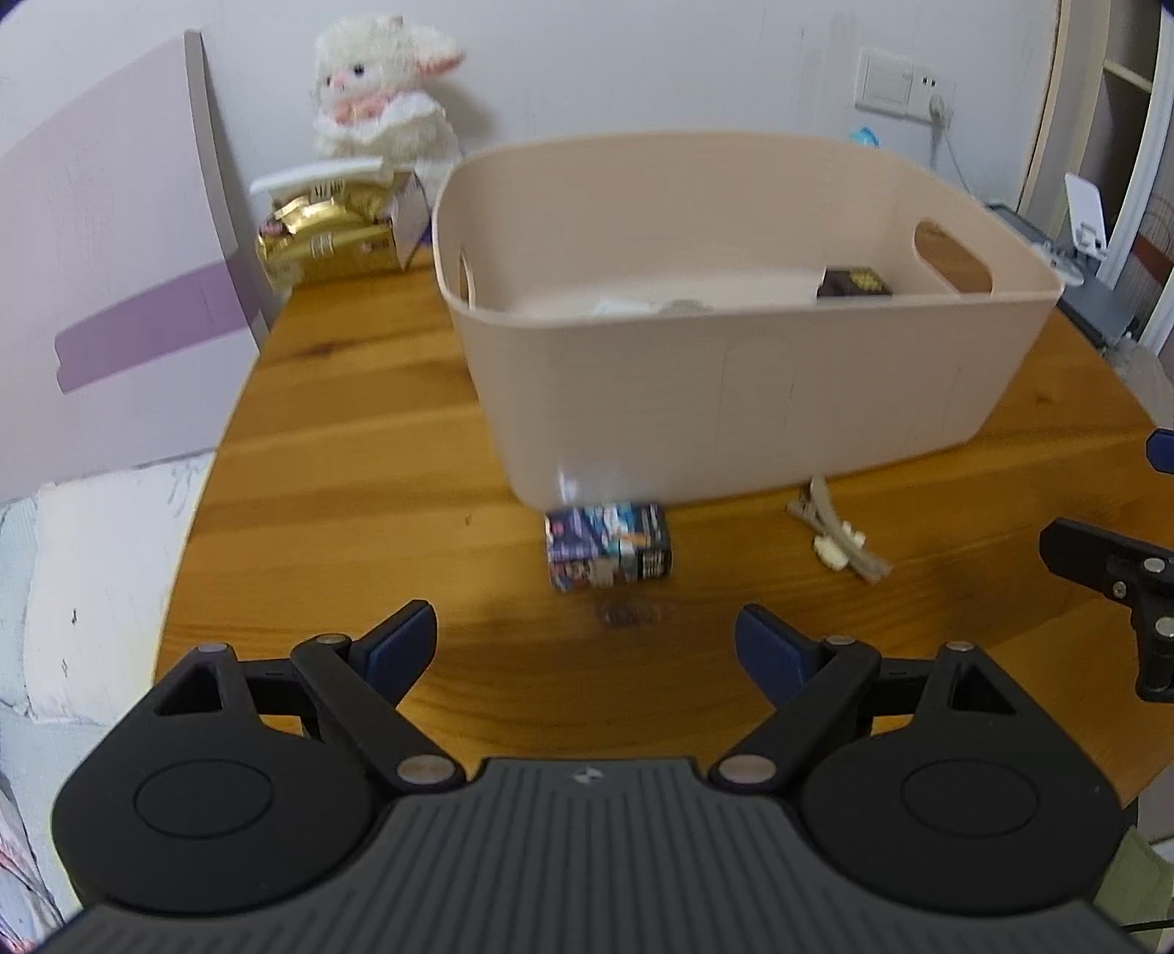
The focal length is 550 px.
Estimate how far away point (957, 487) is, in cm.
25.0
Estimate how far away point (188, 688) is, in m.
0.073
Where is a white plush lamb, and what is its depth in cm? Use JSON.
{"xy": [373, 61], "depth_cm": 36.3}
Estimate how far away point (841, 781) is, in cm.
5.4
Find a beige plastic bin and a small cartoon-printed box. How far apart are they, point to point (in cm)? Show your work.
Beige plastic bin: at (768, 389), depth ≈ 18.0 cm
Small cartoon-printed box: at (609, 544), depth ≈ 21.5 cm
Offset across the image ≈ 7.8 cm
Depth offset = 21.5 − 18.0 = 3.5 cm
Straight-line distance = √(offset across the image² + depth offset²) = √(7.8² + 3.5²) = 8.5 cm
